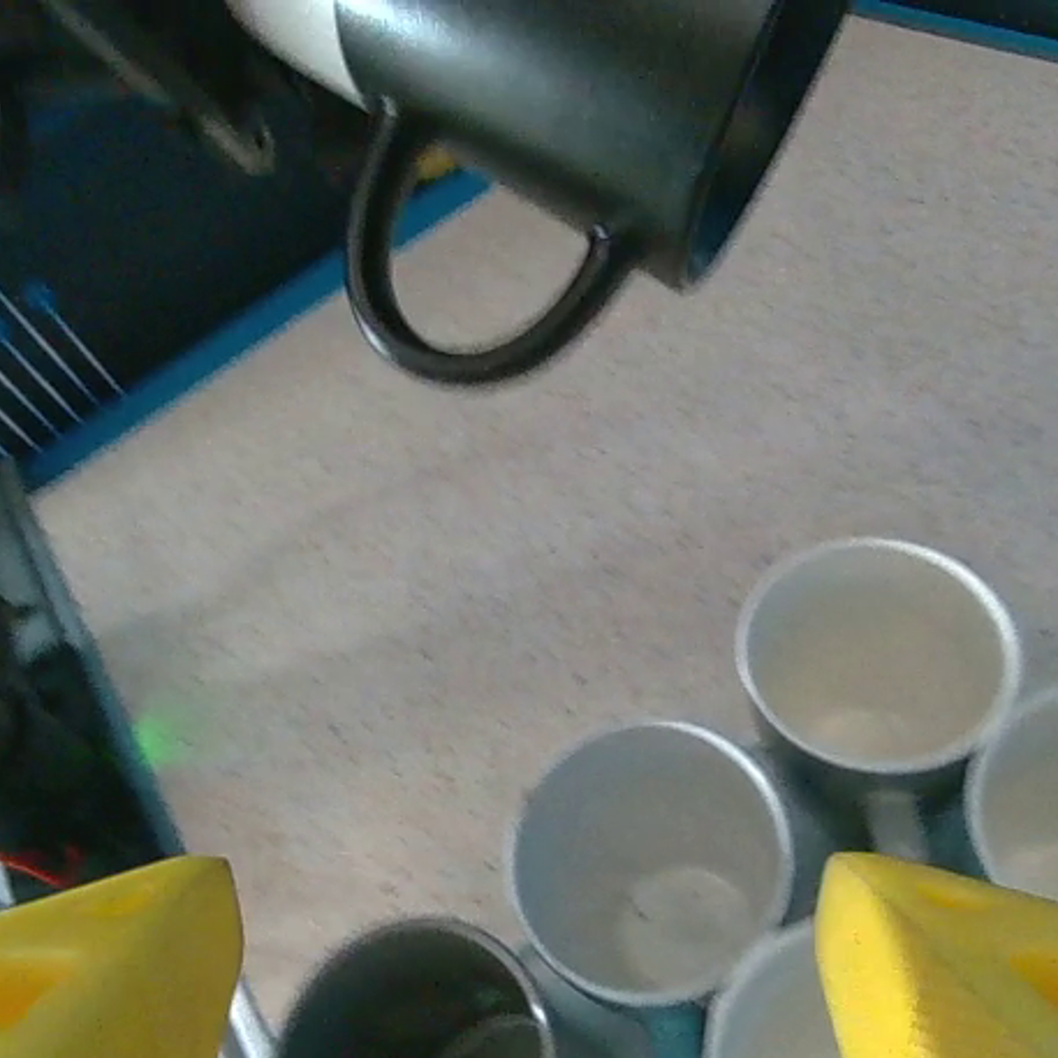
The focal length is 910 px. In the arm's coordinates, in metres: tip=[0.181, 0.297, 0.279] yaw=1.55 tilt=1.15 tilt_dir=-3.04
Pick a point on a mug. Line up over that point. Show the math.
Mug: at (579, 93)
Spot straight below the gripper: below the picture
Error right in the picture ≈ 0.017 m
Error up in the picture ≈ 0.112 m
Picture right, in the arm's axes = (cos(yaw), sin(yaw)) = (cos(1.55), sin(1.55)) = (0.021, 1.000)
Picture up, in the arm's axes = (-sin(yaw), cos(yaw)) = (-1.000, 0.021)
Move = error right × picture right + error up × picture up = 0.017 × (0.021, 1.000) + 0.112 × (-1.000, 0.021) = (-0.112, 0.019) m
New position = tip + move = (0.181, 0.297) + (-0.112, 0.019) = (0.069, 0.316) m
Distance to move = √((-0.112)² + 0.019²) = 0.114 m
Lined up before moving (within 0.02 m)? 0.114 ≥ 0.02, so no
